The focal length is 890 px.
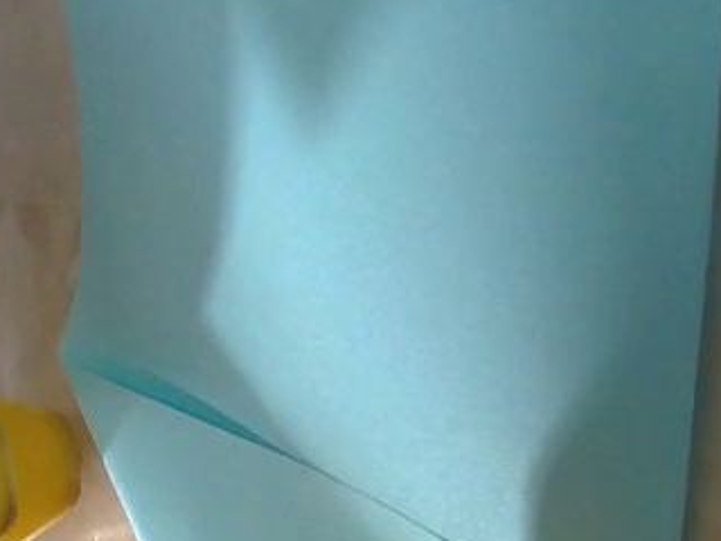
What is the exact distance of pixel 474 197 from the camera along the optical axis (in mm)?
91

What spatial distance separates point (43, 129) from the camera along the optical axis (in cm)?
14.4

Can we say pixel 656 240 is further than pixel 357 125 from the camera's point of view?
No

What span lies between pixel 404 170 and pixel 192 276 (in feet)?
0.125

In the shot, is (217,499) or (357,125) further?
(217,499)

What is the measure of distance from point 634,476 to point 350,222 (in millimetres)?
43

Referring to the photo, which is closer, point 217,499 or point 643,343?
point 643,343

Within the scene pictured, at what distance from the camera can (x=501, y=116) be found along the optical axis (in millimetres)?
88

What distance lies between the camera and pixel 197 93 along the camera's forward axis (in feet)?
0.388

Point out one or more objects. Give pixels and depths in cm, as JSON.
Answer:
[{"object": "paper plane", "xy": [397, 136], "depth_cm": 9.7}]

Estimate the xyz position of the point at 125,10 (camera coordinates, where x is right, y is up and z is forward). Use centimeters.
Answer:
(-3.2, 3.5, 12.7)

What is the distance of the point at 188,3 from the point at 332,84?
0.090ft

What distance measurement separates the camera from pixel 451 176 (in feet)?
0.304

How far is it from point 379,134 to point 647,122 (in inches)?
1.23

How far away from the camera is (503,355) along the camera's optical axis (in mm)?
89

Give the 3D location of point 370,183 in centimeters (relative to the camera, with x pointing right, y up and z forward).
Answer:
(0.1, 0.9, 10.0)

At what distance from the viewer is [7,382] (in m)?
0.158

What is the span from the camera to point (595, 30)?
0.265 ft
